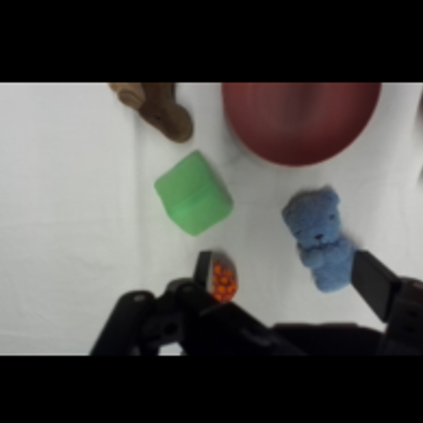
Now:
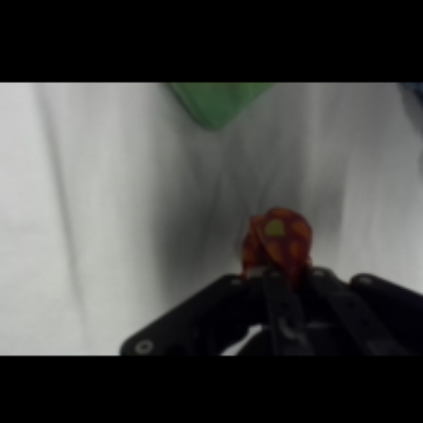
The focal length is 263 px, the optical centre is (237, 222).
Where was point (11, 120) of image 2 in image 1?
[112, 225]
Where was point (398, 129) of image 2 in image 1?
[284, 240]
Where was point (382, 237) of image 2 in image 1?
[278, 287]
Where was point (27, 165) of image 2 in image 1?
[116, 243]
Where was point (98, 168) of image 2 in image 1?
[146, 246]
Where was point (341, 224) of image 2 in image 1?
[257, 279]
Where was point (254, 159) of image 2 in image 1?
[216, 248]
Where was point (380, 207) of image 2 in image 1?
[277, 273]
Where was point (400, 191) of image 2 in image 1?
[286, 267]
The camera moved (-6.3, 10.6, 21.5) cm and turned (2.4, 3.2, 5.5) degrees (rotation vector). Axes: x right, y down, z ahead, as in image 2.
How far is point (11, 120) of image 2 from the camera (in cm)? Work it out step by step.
Same point in image 1: (112, 225)
Lens distortion: small
Corrected for the turn = (112, 225) rotated by (-2.4, -3.2, -5.5) degrees = (95, 249)
Shift in y = 249 − 120 = 129 px
Pixels from centre = 249 − 222 = 27 px
Depth = (focal length × move down − pixels from centre × move ahead) / shift = (263 × 10.6 − 27 × 21.5) / 129 = (2787.8 − 580.5) / 129 = 2207.3 / 129 = 17.1 cm
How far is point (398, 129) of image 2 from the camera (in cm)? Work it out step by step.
Same point in image 1: (284, 240)
Lens distortion: small
Corrected for the turn = (284, 240) rotated by (-2.4, -3.2, -5.5) degrees = (271, 247)
Shift in x = 271 − 398 = -127 px
Pixels from centre = 271 − 237 = 34 px
Depth = (focal length × move right − pixels from centre × move ahead) / shift = (263 × (-6.3) − 34 × 21.5) / (-127) = (-1656.9 − 731) / (-127) = -2387.9 / (-127) = 18.8 cm
